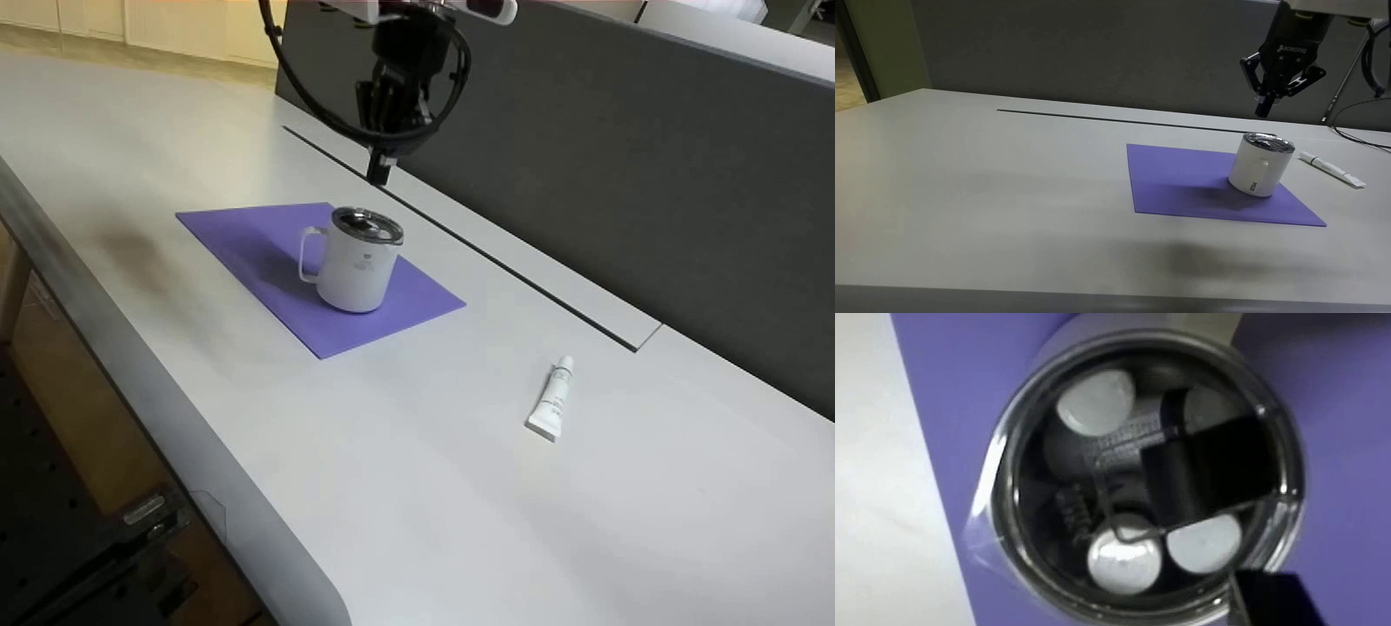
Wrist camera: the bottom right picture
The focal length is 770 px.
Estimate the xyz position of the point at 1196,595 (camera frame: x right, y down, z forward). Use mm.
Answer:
(24, 36, 221)

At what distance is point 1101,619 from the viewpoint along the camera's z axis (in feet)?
0.73

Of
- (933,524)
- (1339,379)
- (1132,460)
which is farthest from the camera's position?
(933,524)

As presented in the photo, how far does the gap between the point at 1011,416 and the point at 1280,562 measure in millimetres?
81

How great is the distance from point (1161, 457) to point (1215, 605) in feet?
0.16

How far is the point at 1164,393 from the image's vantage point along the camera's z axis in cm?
20.4

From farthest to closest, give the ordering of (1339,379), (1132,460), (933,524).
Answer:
(933,524)
(1339,379)
(1132,460)

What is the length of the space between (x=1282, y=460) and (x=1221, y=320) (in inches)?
1.87

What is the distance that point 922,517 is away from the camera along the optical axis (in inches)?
12.38

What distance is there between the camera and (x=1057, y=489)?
21.1 cm

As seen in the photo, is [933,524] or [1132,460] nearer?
[1132,460]

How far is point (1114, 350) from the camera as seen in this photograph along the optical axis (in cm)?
19.0

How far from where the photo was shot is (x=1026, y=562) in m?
0.21

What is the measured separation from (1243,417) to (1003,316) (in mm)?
123

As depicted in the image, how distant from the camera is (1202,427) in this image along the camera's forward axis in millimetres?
206

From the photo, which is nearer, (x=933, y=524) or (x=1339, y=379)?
(x=1339, y=379)

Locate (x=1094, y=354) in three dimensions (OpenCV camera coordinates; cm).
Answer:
(-0.4, -2.7, 18.8)

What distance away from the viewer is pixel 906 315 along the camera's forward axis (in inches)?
11.35

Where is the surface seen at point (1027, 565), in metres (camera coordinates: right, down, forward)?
(-0.023, 0.027, 0.212)

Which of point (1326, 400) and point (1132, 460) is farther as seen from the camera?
point (1326, 400)

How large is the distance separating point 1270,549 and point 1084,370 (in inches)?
2.72

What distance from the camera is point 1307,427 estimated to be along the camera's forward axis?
29.9 centimetres

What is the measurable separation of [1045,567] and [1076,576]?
11 millimetres
